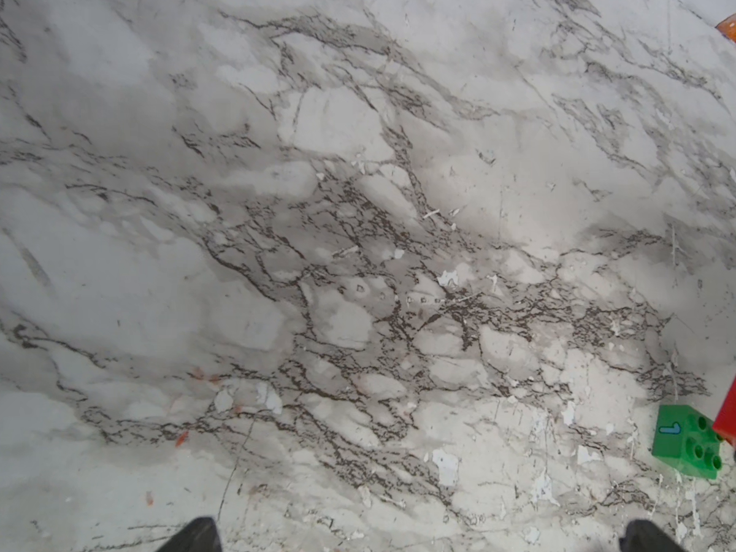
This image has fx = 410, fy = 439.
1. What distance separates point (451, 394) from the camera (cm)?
20.8 centimetres
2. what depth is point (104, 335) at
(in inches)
7.0 inches
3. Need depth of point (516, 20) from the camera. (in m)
0.289 metres
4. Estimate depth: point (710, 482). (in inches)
9.4 inches
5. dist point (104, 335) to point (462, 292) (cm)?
16.5 centimetres
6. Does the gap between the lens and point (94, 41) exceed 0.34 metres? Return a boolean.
False
